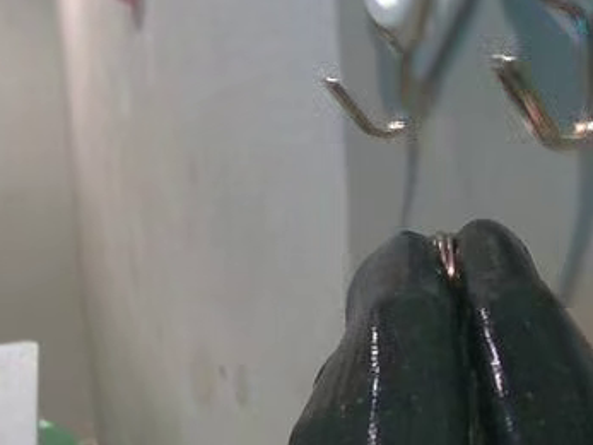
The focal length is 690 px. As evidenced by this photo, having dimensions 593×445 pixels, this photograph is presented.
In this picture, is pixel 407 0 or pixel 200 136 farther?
pixel 200 136

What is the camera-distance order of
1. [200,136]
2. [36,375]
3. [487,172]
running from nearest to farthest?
1. [487,172]
2. [200,136]
3. [36,375]

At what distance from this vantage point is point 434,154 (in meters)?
0.16

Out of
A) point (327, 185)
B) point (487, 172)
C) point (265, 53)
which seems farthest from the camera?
point (265, 53)

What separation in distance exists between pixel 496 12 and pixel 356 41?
0.221ft

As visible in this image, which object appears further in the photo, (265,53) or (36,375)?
(36,375)

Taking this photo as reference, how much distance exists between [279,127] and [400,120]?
10.4cm

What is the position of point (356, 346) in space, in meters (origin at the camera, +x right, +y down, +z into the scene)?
(0.006, 0.013, 0.069)

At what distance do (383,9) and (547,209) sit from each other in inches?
2.46

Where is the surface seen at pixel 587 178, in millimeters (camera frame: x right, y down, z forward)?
(50, -7, 113)

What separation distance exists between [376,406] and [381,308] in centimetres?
1.3

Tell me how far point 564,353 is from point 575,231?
0.06m

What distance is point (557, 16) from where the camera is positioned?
0.11 m

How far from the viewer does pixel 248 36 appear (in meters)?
0.29

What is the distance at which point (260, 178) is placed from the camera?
0.995ft

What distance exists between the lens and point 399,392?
63 millimetres

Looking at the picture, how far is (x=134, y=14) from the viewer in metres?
0.57

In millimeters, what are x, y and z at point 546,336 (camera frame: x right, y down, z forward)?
(25, 12, 67)

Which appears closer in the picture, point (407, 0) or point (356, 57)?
point (407, 0)

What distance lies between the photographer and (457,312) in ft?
0.25

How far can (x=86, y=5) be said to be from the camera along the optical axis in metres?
0.86

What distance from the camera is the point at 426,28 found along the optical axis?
0.482ft
